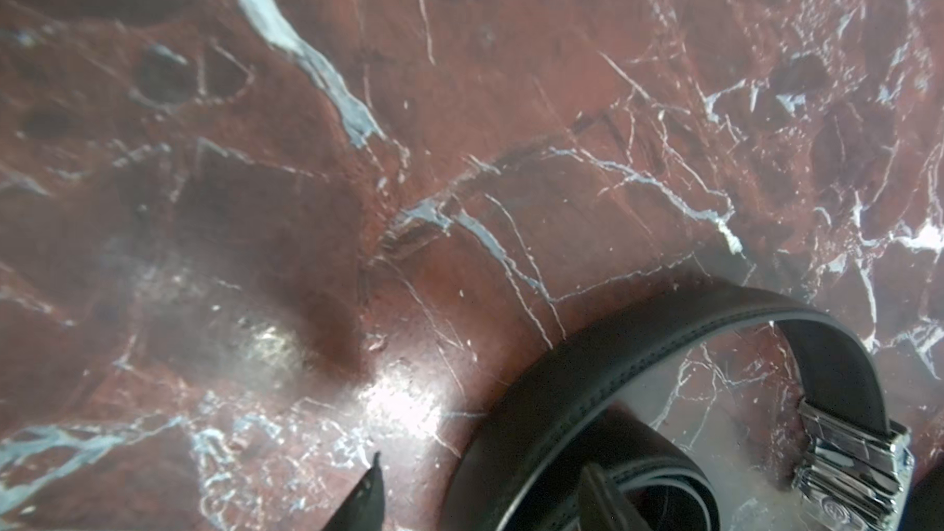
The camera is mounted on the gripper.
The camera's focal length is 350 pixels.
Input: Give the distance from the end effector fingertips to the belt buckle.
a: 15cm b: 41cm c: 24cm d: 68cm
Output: c
